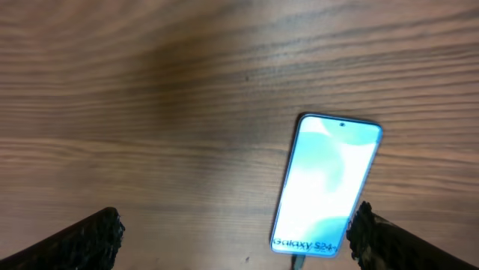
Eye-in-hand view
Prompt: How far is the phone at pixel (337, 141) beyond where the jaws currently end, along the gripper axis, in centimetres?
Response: Approx. 12.2 centimetres.

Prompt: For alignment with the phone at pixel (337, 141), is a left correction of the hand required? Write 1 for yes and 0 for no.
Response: 0

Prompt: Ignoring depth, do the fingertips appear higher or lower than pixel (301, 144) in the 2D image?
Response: Lower.

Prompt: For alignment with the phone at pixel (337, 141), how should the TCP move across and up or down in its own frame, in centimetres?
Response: Right 8.7 centimetres, then down 2.8 centimetres.

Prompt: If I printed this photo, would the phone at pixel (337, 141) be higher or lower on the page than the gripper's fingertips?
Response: Higher.

